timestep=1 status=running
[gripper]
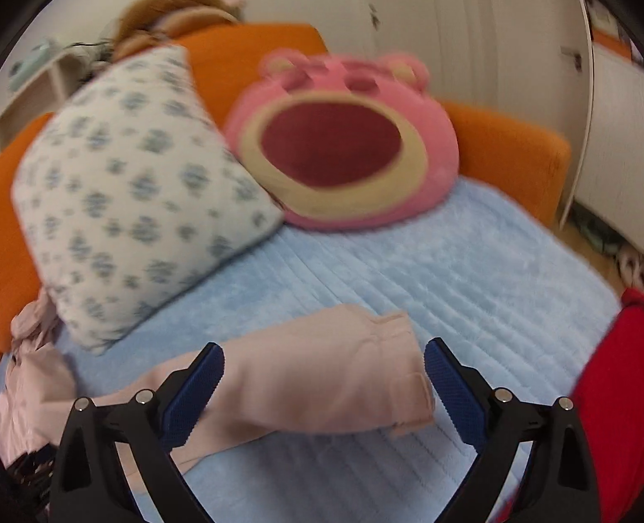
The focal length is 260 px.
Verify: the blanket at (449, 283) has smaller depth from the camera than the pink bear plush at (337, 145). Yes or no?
yes
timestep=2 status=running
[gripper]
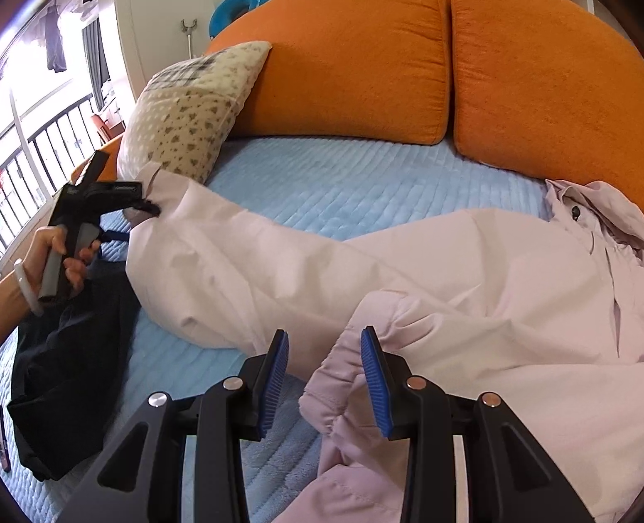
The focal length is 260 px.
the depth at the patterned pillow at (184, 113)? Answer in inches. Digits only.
13.0
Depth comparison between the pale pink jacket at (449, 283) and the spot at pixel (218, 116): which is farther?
spot at pixel (218, 116)
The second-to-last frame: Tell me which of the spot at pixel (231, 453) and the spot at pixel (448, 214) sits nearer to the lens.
spot at pixel (231, 453)
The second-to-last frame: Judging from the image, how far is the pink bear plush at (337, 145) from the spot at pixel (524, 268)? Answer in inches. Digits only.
9.8
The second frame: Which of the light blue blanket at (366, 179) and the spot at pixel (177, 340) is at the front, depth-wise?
spot at pixel (177, 340)
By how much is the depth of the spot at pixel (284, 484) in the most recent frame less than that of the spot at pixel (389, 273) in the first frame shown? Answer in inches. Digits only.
5.7
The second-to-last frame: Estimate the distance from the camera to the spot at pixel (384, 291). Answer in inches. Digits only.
9.8
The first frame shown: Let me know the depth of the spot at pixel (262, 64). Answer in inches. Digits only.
11.2
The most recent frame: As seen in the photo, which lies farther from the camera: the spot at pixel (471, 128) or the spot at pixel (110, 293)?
spot at pixel (471, 128)
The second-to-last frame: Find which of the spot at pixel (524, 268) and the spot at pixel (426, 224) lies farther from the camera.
spot at pixel (426, 224)
